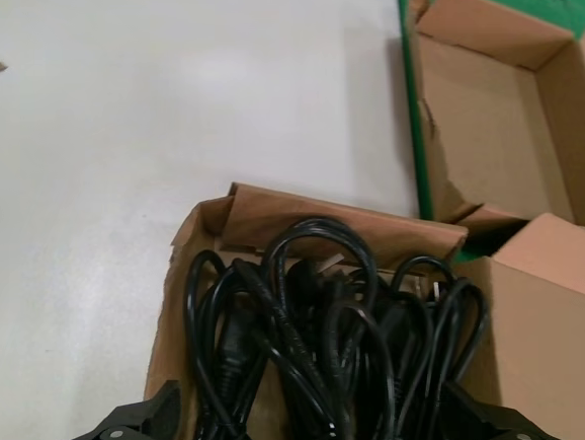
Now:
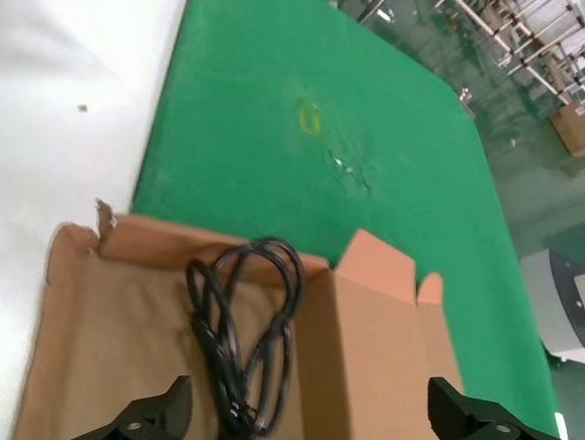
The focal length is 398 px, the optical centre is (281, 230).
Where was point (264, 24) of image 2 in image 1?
out of view
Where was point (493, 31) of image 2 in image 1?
out of view
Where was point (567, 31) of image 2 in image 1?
out of view
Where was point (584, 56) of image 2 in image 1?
out of view
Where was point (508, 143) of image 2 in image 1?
out of view
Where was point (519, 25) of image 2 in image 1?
out of view
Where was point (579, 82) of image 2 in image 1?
out of view
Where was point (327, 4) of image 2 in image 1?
out of view
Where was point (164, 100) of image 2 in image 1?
out of view
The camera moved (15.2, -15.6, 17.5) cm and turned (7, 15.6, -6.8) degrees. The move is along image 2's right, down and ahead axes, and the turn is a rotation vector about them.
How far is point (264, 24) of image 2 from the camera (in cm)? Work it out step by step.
Same point in image 1: out of view, so can't triangulate
Depth by eye ≈ 52.5 cm
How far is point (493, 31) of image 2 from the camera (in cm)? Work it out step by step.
Same point in image 1: out of view, so can't triangulate
Depth by eye ≈ 386.7 cm
